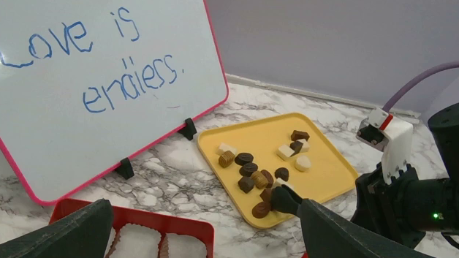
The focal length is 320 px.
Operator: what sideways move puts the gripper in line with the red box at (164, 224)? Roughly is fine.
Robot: left by 3 inches
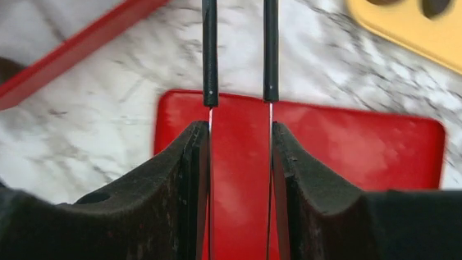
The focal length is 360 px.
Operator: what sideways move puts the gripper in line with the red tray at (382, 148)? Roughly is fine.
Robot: right by 5 inches
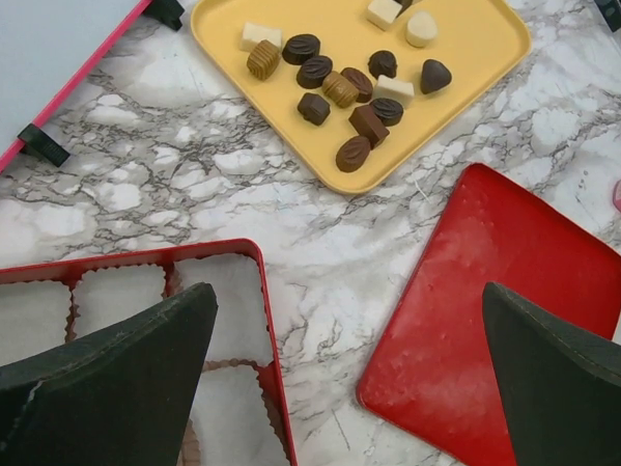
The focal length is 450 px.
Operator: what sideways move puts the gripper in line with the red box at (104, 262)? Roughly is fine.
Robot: left by 6 inches
